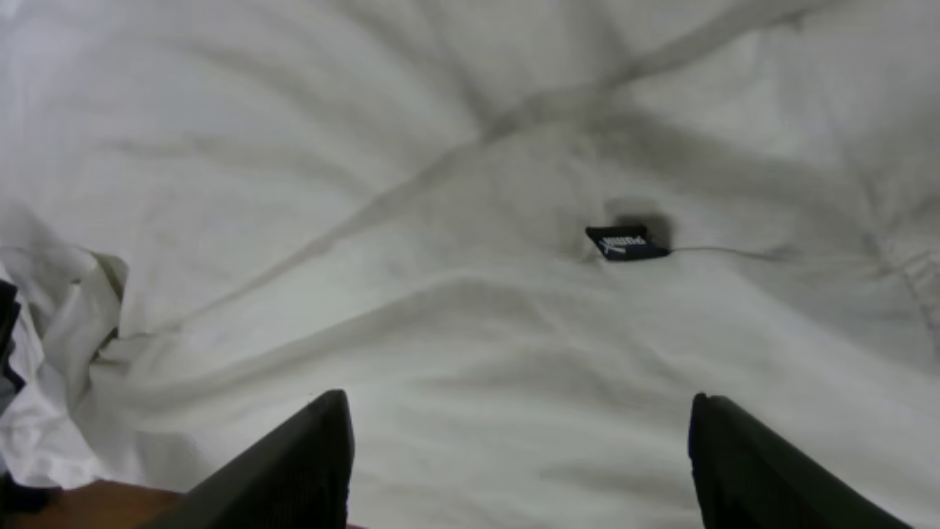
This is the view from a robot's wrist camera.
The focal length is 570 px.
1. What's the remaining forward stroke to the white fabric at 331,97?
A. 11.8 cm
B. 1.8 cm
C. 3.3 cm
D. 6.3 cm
A. 11.8 cm
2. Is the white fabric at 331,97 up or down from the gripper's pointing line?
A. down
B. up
B. up
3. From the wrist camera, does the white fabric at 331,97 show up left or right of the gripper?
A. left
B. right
A. left
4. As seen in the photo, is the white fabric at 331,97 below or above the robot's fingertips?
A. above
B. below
A. above
